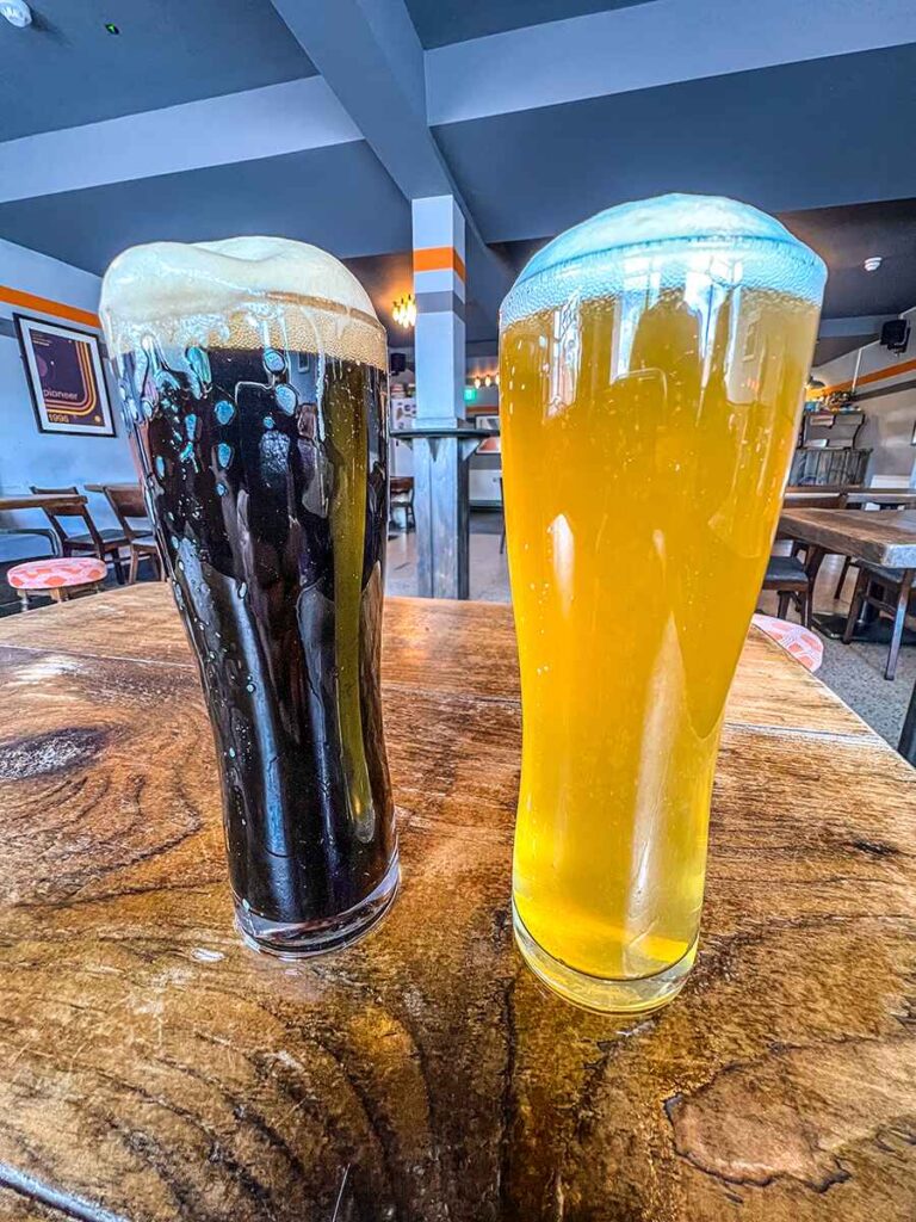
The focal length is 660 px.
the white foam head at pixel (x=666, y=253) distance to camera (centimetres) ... 15.3
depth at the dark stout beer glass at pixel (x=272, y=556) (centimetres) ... 17.9
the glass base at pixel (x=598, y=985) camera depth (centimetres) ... 18.0
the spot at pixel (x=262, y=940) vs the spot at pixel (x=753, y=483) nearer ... spot at pixel (x=753, y=483)
